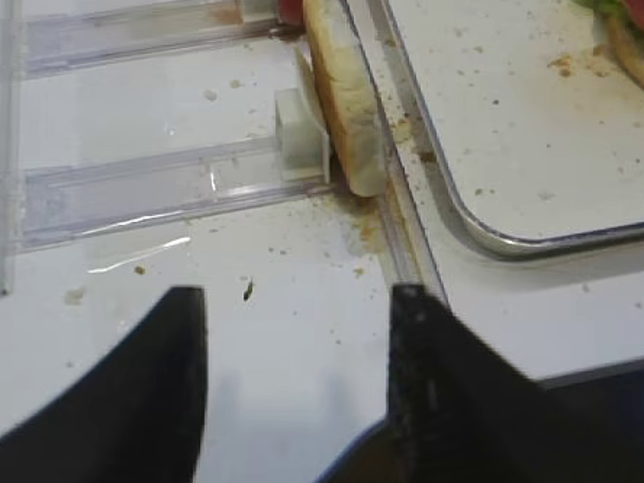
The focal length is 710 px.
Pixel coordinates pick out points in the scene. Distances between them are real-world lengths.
- what is distance between pixel (234, 182) and pixel (437, 189)
No need to be exact.
- 9 cm
- Out of pixel (90, 67) and pixel (406, 253), which is closer in?
- Pixel (406, 253)
- how far is it pixel (282, 357) to pixel (261, 139)
No need to be exact.
- 11 cm
- Give me the range from the camera to pixel (282, 357). No need to be exact.
- 29 cm
- How far does pixel (74, 144) lie from the point of view of this shot? No need to be exact.
- 34 cm
- In this picture, how far from the camera is pixel (261, 139)? No need to be exact.
- 34 cm
